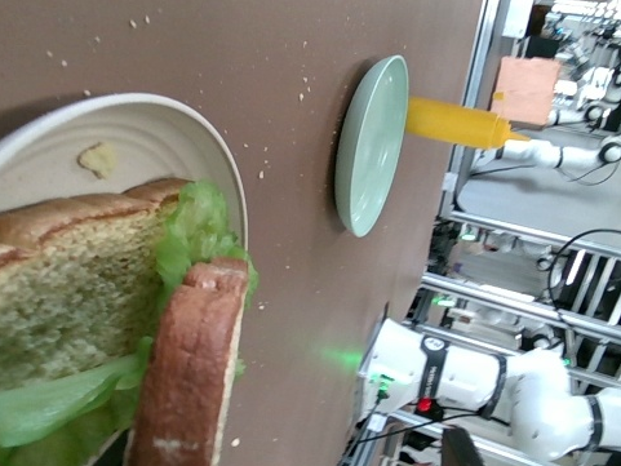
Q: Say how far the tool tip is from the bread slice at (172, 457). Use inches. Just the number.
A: 2.3
